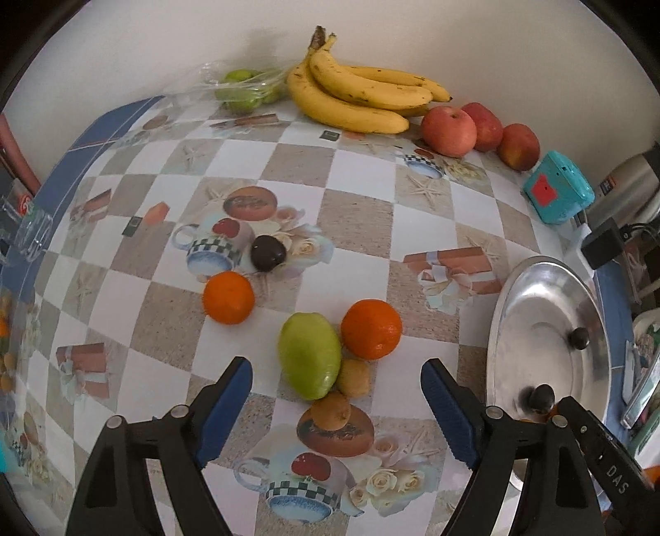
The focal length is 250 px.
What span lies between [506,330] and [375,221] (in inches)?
6.15

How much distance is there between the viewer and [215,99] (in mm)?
248

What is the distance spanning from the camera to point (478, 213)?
0.236 m

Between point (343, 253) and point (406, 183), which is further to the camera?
point (406, 183)

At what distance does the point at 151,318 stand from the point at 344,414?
0.166 metres

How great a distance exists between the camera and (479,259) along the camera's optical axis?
0.214 m

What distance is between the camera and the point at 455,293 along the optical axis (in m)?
0.199

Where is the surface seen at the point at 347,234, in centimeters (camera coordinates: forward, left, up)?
(20.9, -1.1, 4.6)

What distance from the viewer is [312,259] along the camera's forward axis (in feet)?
0.650

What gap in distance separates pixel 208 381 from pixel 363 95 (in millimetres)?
321

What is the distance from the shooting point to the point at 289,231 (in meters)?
0.206

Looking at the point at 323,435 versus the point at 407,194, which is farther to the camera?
the point at 407,194

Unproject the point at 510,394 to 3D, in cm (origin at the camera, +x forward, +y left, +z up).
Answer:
(16.9, -15.4, -9.2)

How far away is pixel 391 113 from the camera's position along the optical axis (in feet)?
0.802

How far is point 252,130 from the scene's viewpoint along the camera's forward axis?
0.826 feet

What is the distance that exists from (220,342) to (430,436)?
6.66 inches

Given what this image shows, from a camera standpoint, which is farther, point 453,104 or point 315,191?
point 453,104
